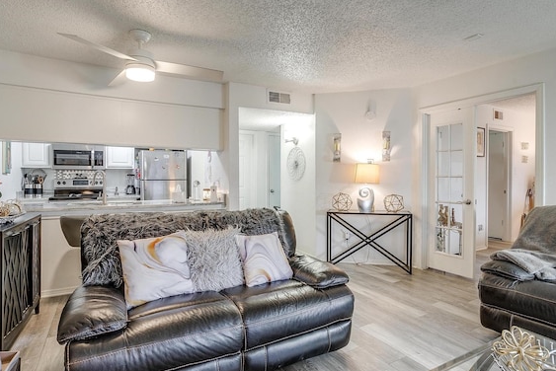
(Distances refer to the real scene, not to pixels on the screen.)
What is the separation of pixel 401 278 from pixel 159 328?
3.20 metres

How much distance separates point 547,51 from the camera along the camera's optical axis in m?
3.14

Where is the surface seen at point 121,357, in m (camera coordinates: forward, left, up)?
(1.47, 0.74, -0.82)

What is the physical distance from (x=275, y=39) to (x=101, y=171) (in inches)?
156

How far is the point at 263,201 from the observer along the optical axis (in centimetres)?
647

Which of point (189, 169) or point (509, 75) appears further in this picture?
point (189, 169)

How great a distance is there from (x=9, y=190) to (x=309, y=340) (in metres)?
4.54

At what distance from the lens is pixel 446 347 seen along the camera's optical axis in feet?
7.42

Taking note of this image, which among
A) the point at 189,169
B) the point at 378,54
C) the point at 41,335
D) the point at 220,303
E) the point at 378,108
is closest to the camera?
the point at 220,303

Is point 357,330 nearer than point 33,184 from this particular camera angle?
Yes

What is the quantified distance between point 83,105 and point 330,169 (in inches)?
130

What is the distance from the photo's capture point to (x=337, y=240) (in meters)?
4.71

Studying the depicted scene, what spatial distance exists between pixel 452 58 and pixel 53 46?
13.5 feet

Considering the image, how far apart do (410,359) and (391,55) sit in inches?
112

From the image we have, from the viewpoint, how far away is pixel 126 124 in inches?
150

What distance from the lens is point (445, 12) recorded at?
2.46 m

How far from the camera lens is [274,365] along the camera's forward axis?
1884 mm

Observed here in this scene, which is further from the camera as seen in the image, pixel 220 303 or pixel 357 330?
pixel 357 330

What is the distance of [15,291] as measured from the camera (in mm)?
2373

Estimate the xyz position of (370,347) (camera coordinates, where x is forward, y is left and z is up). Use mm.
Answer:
(2268, -686, -1199)

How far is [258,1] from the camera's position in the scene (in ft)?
7.62

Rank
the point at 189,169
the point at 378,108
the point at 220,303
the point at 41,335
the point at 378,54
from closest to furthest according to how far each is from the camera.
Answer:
the point at 220,303
the point at 41,335
the point at 378,54
the point at 378,108
the point at 189,169

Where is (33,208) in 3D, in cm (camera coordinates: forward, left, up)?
(326, 254, -24)
